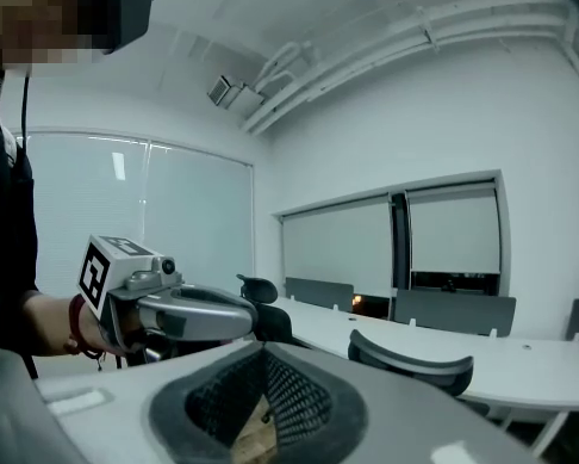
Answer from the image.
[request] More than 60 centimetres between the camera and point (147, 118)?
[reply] Yes
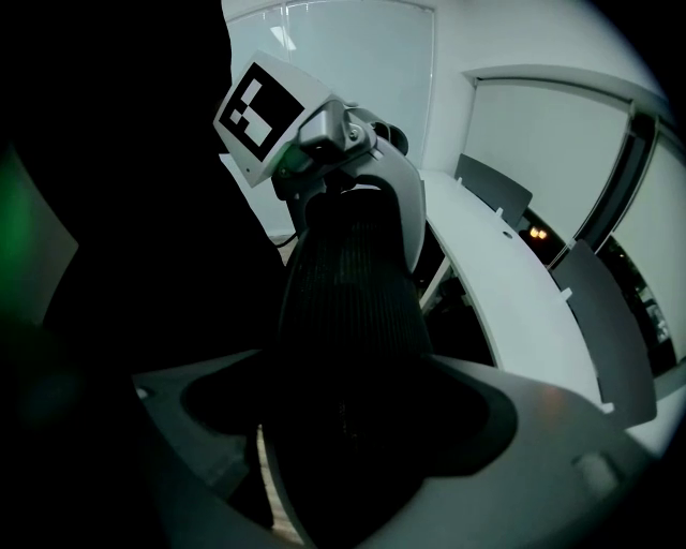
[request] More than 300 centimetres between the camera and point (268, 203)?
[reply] No
